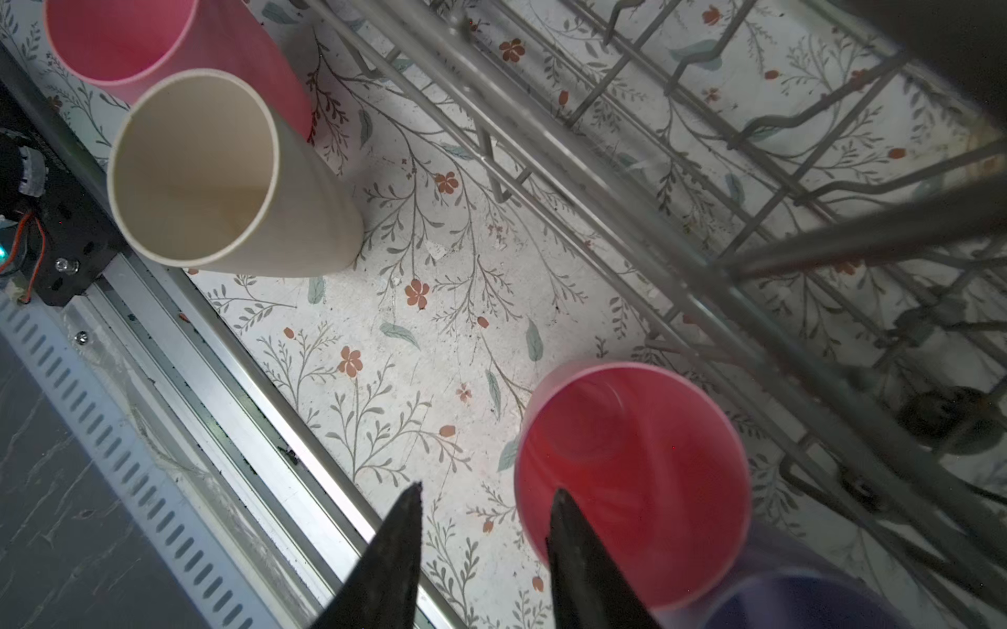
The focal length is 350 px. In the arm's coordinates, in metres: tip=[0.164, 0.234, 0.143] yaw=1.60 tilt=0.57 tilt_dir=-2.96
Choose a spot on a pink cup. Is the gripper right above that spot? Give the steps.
Pink cup: pixel (140, 39)
Spot straight below the gripper: (510, 416)
Gap right in the image ≈ -0.197 m
Gap up in the image ≈ 0.196 m
Image right, in the arm's axes = (cos(yaw), sin(yaw)) = (cos(1.60), sin(1.60)) = (-0.029, 1.000)
Image up, in the arm's axes = (-sin(yaw), cos(yaw)) = (-1.000, -0.029)
Move = gap right · image right + gap up · image up = -0.197 · (-0.029, 1.000) + 0.196 · (-1.000, -0.029) = (-0.190, -0.203) m
Goal = tip + move = (0.164, 0.234) + (-0.190, -0.203) = (-0.026, 0.031) m
Length of the move = √((-0.190)² + (-0.203)²) = 0.278 m
Lined up (within 0.02 m)? 0.278 ≥ 0.02, so no
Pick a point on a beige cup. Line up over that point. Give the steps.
Beige cup: pixel (217, 179)
Spot straight below the gripper: (510, 416)
Gap right in the image ≈ -0.154 m
Gap up in the image ≈ 0.125 m
Image right, in the arm's axes = (cos(yaw), sin(yaw)) = (cos(1.60), sin(1.60)) = (-0.029, 1.000)
Image up, in the arm's axes = (-sin(yaw), cos(yaw)) = (-1.000, -0.029)
Move = gap right · image right + gap up · image up = -0.154 · (-0.029, 1.000) + 0.125 · (-1.000, -0.029) = (-0.121, -0.158) m
Goal = tip + move = (0.164, 0.234) + (-0.121, -0.158) = (0.043, 0.076) m
Length of the move = √((-0.121)² + (-0.158)²) = 0.199 m
Lined up already (within 0.02 m)? 0.199 ≥ 0.02, so no
